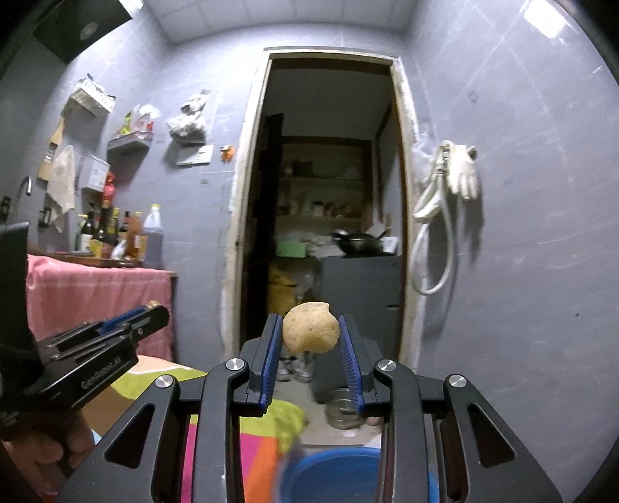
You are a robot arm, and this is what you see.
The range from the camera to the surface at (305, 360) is 5.3ft.
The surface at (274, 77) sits 4.2ft from the camera.
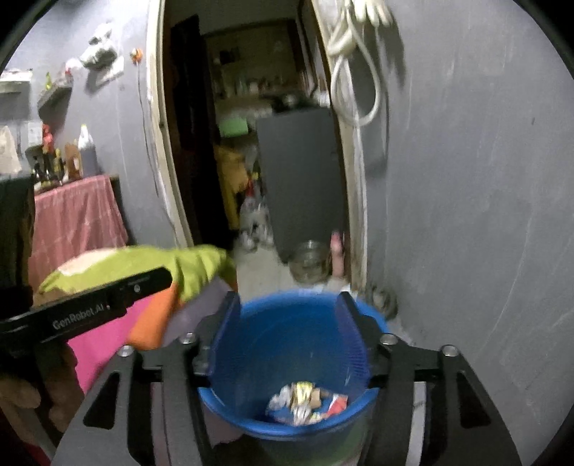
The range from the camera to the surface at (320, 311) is 1.2ft.
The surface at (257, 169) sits 5.6ft from the camera.
